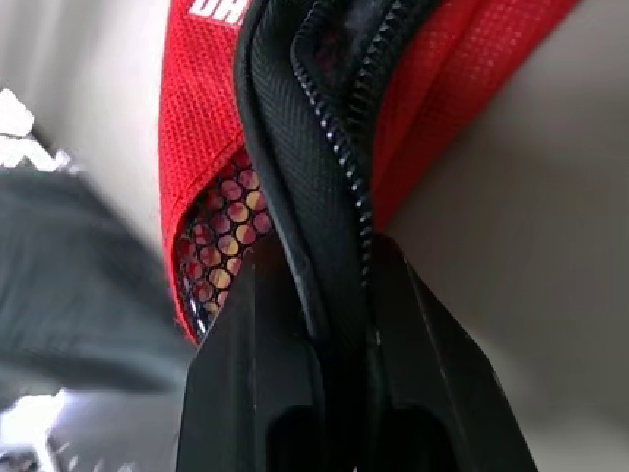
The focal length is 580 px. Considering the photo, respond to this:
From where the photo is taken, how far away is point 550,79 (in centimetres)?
9.7

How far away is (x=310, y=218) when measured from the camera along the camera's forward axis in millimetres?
70

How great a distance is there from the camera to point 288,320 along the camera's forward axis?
68 mm

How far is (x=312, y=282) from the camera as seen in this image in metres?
0.069

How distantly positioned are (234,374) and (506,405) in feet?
0.097

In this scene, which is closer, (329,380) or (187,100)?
(329,380)

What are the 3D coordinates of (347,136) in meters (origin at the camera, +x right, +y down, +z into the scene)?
(0.004, -0.013, 0.074)

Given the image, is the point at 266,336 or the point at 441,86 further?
the point at 441,86

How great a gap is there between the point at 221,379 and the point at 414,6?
0.057 meters

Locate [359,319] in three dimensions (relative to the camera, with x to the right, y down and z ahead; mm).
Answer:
(5, 10, 70)

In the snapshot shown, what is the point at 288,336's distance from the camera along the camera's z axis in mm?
66

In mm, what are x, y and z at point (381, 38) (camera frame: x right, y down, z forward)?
(9, -28, 80)

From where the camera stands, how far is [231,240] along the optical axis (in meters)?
0.101

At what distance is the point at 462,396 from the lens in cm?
6.4

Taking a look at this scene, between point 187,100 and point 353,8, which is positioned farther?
point 187,100

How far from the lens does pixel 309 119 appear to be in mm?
72

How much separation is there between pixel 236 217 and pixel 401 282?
0.118ft

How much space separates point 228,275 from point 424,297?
0.040 m

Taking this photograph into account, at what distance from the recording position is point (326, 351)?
6.9cm
